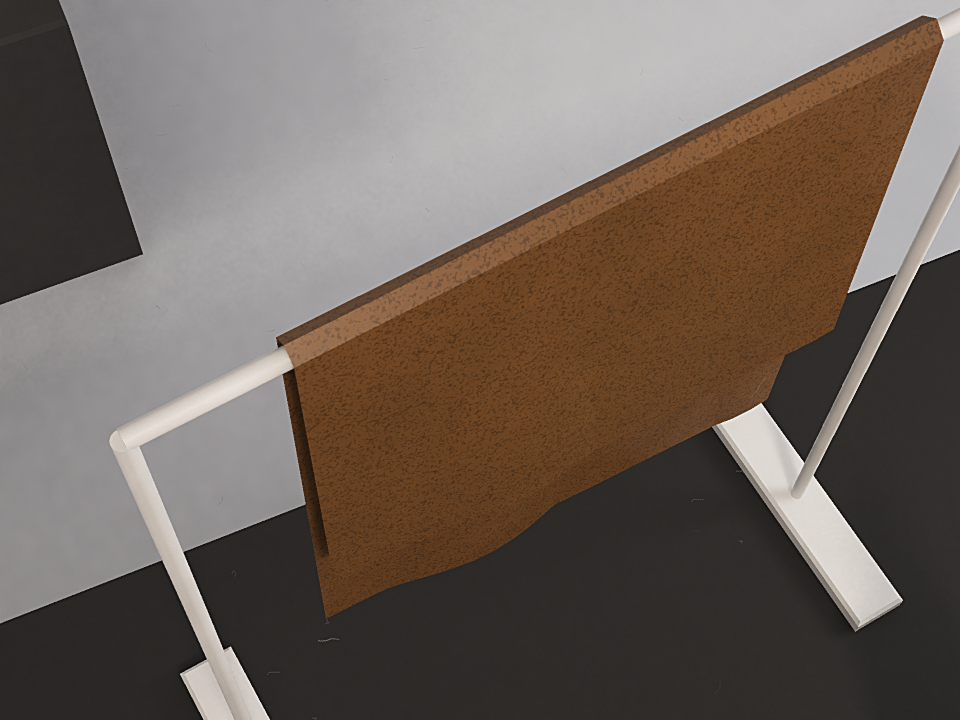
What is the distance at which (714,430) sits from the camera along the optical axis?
3.210ft

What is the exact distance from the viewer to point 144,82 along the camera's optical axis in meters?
1.81

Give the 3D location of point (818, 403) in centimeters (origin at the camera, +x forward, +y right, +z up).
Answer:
(98.9, 19.7, -2.5)

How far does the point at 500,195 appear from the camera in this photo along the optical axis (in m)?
1.76

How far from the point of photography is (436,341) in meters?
0.51

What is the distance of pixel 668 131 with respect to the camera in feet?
5.89

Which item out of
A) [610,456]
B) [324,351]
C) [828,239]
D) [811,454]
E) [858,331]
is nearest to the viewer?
[324,351]

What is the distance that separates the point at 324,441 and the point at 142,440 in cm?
7.5

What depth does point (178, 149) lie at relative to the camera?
177.6 cm

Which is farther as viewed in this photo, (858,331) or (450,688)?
(858,331)

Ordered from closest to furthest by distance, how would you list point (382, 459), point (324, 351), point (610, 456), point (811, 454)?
1. point (324, 351)
2. point (382, 459)
3. point (610, 456)
4. point (811, 454)

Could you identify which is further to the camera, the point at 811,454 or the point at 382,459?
the point at 811,454

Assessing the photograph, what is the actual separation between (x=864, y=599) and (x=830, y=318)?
294 mm

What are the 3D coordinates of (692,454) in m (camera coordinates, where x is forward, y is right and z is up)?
(0.974, 0.122, -0.054)

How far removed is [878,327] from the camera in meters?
0.76

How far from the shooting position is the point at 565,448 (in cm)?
64.1

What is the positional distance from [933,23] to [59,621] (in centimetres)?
59.6

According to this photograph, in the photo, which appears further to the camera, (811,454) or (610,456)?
(811,454)

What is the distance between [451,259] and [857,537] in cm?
52.1

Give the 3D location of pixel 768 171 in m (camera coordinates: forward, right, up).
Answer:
(0.537, 0.091, 0.060)

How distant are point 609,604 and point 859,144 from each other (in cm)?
43.2

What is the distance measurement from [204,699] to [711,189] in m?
0.49

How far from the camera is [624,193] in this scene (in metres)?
0.50
